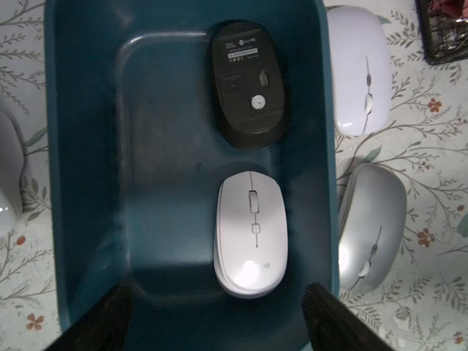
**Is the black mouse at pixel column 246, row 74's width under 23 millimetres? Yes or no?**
No.

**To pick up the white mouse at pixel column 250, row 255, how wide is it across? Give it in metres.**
Approx. 0.056 metres.

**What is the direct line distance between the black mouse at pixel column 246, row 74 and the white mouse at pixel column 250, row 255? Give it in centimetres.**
Approx. 12.6 centimetres.

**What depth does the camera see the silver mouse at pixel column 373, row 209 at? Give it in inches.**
Approx. 6.8 inches.

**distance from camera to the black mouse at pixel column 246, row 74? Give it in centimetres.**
Approx. 15.1 centimetres.

